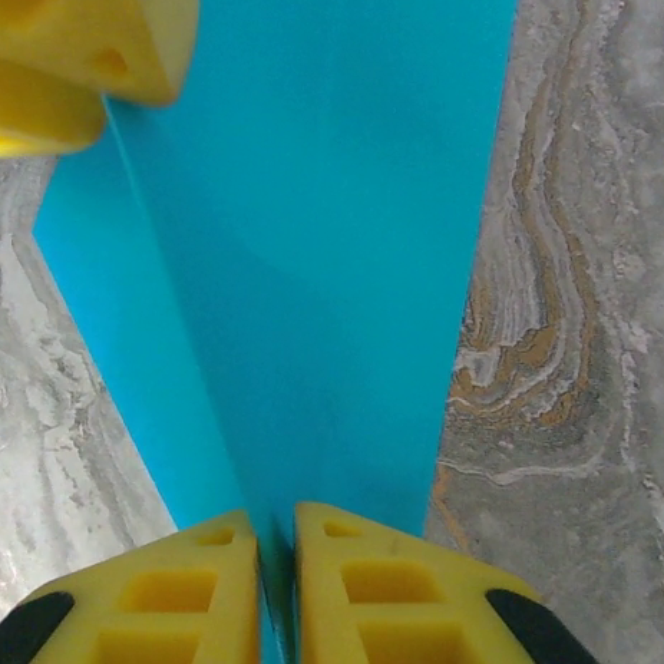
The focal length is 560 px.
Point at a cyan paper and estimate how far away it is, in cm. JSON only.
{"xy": [316, 263], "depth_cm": 11.3}
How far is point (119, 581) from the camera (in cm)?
6.8
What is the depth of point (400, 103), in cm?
12.3
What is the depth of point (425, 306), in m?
0.113
